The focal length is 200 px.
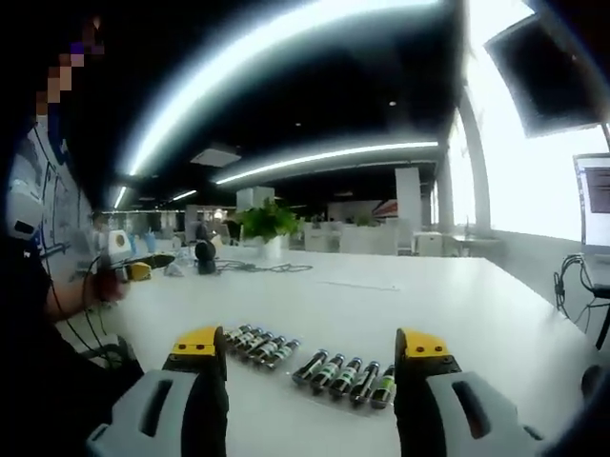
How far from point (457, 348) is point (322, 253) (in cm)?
110.4

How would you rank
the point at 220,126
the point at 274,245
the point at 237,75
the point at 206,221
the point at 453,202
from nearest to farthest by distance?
the point at 274,245, the point at 237,75, the point at 220,126, the point at 453,202, the point at 206,221

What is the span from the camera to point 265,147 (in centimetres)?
376.4

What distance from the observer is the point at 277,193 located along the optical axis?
550.5cm

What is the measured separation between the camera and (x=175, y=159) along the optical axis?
3.438 m

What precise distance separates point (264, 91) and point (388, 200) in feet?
12.924

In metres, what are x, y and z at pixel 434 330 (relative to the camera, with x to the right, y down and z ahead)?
(0.217, 0.177, 0.292)

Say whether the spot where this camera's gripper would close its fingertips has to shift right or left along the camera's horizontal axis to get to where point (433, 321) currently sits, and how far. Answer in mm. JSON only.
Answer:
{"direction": "right", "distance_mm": 225}

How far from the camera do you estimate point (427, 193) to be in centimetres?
489.8

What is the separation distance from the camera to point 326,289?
0.582 meters

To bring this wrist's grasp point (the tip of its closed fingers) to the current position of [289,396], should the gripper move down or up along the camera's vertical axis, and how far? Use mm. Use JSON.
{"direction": "down", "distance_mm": 131}

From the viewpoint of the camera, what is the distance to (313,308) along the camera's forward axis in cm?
44.3

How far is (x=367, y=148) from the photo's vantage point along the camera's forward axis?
3.786m

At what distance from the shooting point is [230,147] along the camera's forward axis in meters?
3.559

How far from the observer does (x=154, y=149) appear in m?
2.787

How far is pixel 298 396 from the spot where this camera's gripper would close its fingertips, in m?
0.142

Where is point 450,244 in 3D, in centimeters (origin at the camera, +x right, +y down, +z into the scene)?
(166.7, 12.3, 209.3)

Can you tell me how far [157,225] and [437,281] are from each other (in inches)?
253.08

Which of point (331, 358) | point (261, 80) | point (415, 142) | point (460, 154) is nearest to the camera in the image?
point (331, 358)

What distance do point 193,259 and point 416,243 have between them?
2862 millimetres

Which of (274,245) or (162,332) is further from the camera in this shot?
(274,245)

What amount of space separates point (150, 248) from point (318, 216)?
428.6 centimetres

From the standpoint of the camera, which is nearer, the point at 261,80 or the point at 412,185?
the point at 261,80

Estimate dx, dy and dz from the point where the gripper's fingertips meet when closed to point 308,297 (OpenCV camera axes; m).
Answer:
(-0.030, 0.113, 0.391)

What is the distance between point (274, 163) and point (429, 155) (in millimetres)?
3685

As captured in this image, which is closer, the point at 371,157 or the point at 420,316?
the point at 420,316

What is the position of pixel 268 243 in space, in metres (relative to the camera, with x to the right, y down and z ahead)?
(-0.263, 0.050, 1.107)
